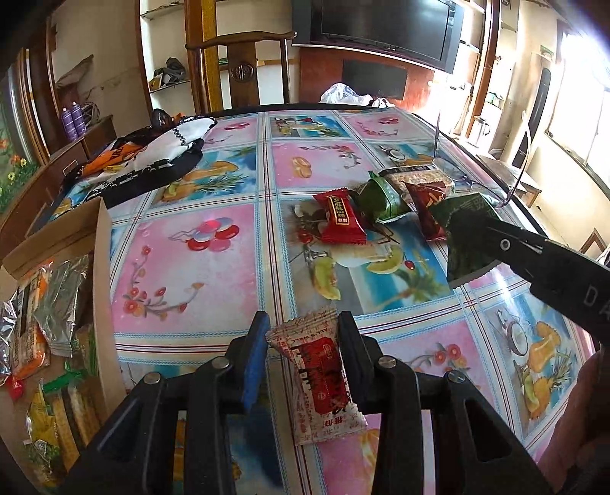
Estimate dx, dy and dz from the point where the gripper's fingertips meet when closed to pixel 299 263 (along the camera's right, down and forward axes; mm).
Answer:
(-3, -29, 44)

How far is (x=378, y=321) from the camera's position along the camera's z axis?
0.147 m

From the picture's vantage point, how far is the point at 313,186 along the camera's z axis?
241 mm

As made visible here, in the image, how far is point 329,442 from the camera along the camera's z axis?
9.8 centimetres

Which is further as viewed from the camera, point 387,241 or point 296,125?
point 296,125

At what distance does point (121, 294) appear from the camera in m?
0.150

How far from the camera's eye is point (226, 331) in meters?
0.139

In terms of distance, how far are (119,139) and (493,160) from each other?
1.922 meters

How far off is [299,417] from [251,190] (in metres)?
0.210

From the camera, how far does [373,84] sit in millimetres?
1264

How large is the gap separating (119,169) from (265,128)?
0.262 metres

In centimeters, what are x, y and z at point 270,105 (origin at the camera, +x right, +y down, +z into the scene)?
(-7.6, -34.3, 44.8)

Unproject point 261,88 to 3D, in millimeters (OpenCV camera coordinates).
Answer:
(-263, -1050, 1173)

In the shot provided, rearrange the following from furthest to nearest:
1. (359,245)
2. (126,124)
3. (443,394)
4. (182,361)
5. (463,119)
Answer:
(463,119) → (126,124) → (359,245) → (182,361) → (443,394)

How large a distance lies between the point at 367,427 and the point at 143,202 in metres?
0.306

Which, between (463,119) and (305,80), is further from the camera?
(463,119)

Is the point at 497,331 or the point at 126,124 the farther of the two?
the point at 126,124

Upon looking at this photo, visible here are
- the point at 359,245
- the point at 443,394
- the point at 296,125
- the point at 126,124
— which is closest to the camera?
the point at 443,394

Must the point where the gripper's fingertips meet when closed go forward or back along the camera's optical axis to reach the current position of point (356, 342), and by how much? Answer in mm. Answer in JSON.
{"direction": "back", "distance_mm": 40}

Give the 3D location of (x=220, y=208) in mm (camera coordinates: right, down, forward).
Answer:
(-81, -46, 215)

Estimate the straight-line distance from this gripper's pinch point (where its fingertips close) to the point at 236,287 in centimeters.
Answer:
5.8

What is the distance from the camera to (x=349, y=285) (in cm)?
16.5

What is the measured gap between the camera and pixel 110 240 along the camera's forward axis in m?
0.189

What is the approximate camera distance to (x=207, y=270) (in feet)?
0.553

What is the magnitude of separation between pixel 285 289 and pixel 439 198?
6.24 inches

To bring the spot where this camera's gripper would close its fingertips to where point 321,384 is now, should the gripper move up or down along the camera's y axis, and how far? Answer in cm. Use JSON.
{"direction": "down", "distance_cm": 2.4}

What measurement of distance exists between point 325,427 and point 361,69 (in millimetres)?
1756
